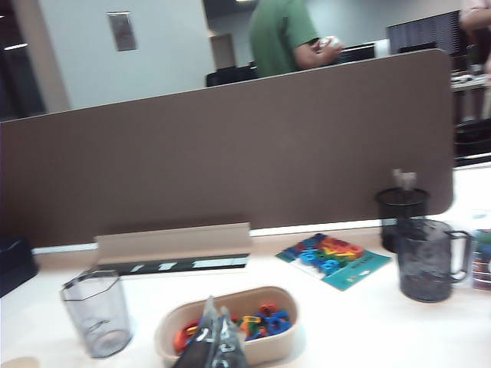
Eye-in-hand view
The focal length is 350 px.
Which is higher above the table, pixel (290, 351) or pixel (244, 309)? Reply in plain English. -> Pixel (244, 309) is higher.
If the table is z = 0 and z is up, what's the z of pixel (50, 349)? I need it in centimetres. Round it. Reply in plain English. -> Its height is 0 cm.
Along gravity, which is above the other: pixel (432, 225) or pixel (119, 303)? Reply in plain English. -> It's pixel (432, 225).
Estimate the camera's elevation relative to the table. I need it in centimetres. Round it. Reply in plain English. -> The camera is at 34 cm.
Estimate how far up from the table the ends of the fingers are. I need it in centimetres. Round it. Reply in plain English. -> The drop is 28 cm.
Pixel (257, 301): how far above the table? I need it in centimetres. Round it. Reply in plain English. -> Its height is 3 cm.
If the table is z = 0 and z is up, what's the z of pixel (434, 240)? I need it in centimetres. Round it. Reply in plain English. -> Its height is 10 cm.
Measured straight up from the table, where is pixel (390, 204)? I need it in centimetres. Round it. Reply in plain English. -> It's 9 cm up.
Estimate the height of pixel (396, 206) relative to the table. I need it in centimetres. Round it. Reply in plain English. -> Its height is 9 cm.
